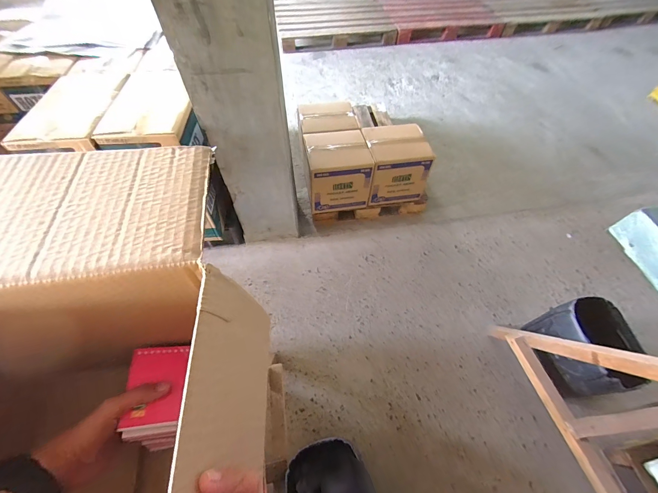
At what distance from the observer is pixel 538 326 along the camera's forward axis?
1109 millimetres

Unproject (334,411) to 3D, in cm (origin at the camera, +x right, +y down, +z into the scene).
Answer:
(2.0, 66.3, 115.2)

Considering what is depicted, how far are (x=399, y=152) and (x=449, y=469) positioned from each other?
1.309m

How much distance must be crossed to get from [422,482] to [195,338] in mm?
1243

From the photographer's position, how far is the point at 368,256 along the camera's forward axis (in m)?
1.547

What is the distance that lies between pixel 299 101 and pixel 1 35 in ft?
5.399

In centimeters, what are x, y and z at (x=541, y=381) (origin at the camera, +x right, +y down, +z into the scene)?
(75.1, 47.7, 101.2)

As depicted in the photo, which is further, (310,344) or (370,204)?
(370,204)

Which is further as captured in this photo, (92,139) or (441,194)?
(441,194)

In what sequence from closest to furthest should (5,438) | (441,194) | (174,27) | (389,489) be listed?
1. (5,438)
2. (174,27)
3. (389,489)
4. (441,194)

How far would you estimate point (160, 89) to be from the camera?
108.2cm

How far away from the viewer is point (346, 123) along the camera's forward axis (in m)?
1.472

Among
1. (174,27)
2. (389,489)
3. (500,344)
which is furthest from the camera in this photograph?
(500,344)

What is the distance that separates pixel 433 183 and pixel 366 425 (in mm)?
1515

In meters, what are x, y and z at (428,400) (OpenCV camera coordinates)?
(0.411, 0.636, 1.179)

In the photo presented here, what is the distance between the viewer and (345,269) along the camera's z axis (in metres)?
1.503

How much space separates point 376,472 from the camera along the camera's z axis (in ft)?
3.457

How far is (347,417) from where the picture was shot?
114.1 cm

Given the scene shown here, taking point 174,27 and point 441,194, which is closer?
point 174,27

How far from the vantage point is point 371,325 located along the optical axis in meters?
1.351

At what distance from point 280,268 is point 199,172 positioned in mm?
1269

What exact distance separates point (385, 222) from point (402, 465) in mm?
1142

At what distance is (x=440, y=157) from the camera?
1.993 meters
